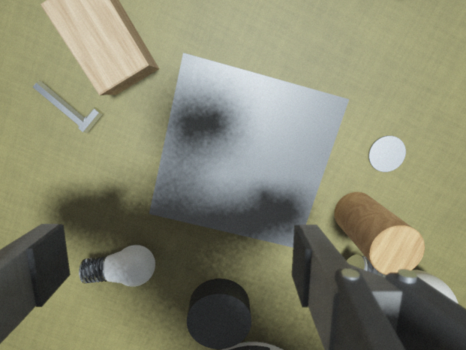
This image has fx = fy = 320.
[request] Determine whether the tile at (x=244, y=151) is positioned farther from the camera than the block at (x=101, y=39). Answer yes or no.
[reply] Yes.
[request] I want to know how far the hex key at (x=67, y=109) is from the camera.
[reply] Roughly 19.7 cm.
[request] how far is it the coin at (x=386, y=153) to the hex key at (x=67, y=109)
[reply] Roughly 20.8 cm.
[request] Where along the depth axis is the bulb at (x=119, y=267), counting from the camera?
[reply] Roughly 20.5 cm.
